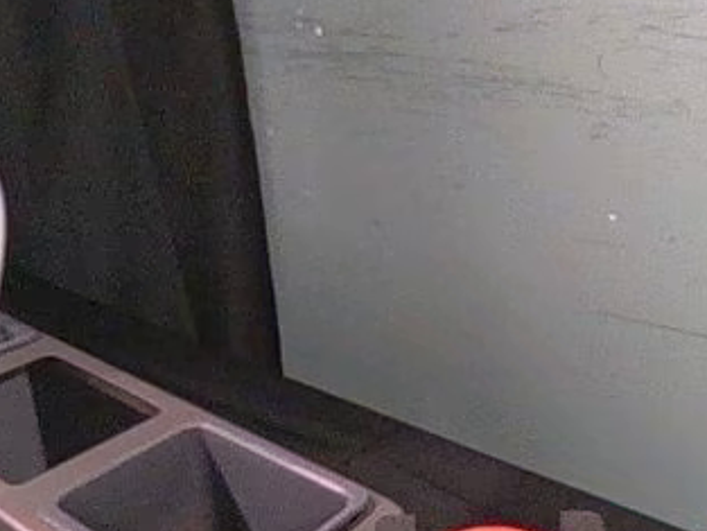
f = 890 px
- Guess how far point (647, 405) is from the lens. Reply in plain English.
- From the lens, point (647, 405) is about 0.771 m away.
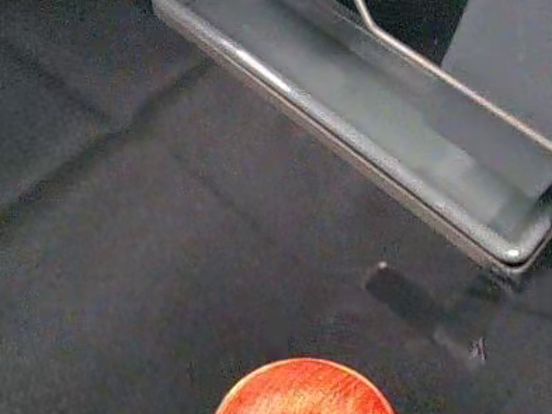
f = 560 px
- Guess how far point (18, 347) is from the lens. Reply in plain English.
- From the lens, point (18, 347) is about 0.229 m away.
